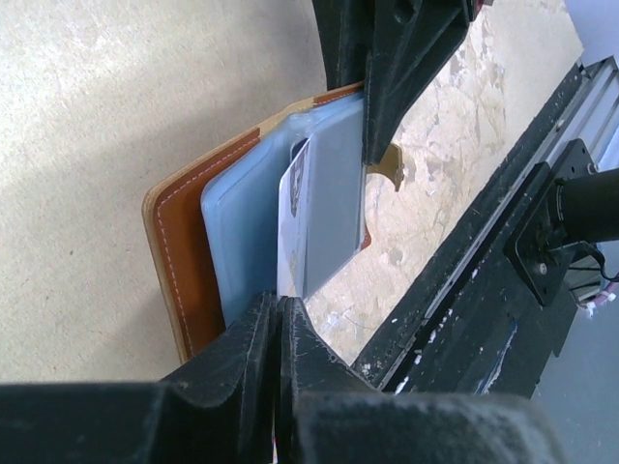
Prompt: Is the point at (231, 248) less than 60 millimetres away from where the picture was taken?
A) Yes
B) No
Response: B)

Prompt: Depth to the point at (412, 272), please.
A) 193 millimetres
B) 286 millimetres
Response: B)

Prompt: delta depth the point at (538, 403) vs the point at (137, 341)?
A) 599 millimetres
B) 308 millimetres
C) 158 millimetres
Response: C)

Prompt: i need the depth for the point at (114, 78)
A) 383 millimetres
B) 189 millimetres
C) 93 millimetres
Response: B)

Prompt: Judging by depth only, is the point at (554, 79) nearer to the viewer than the point at (402, 112)?
A) Yes
B) No
Response: B)

Prompt: Measure the straight-line distance from the point at (538, 403) to the point at (554, 79).
A) 595 millimetres
B) 343 millimetres
Response: B)

